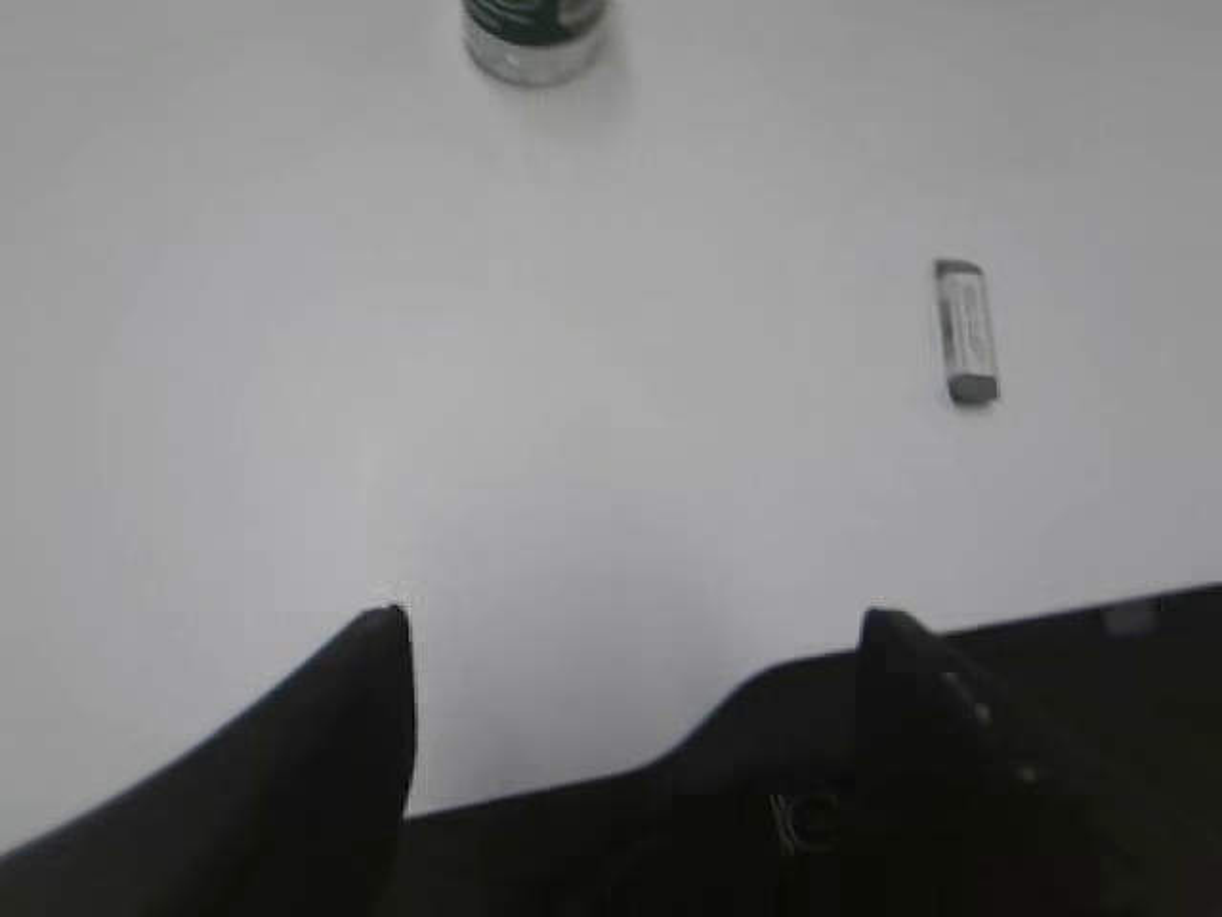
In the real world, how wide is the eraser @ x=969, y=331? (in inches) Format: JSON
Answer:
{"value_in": 0.7}
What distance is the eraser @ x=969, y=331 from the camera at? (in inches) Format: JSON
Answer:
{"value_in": 14.2}
